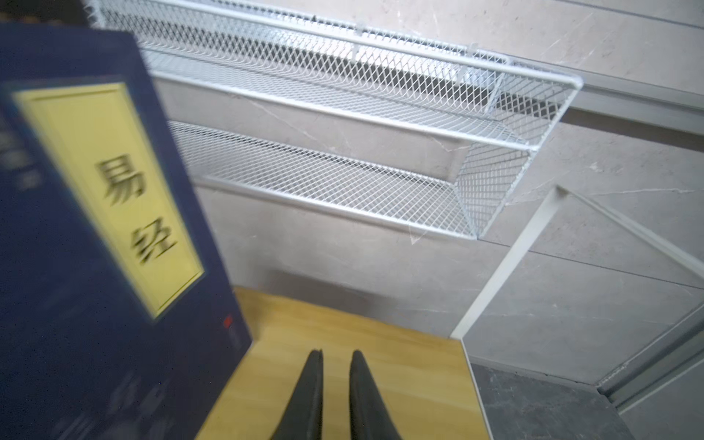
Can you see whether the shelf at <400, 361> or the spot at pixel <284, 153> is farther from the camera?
spot at pixel <284, 153>
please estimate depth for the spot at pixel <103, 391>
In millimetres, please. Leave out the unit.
105
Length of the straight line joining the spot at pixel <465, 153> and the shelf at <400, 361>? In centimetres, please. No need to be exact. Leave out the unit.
24
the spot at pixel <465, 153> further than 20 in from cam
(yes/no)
no
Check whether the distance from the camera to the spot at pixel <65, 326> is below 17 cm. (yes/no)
yes
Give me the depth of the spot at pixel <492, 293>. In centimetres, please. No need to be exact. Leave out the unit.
20
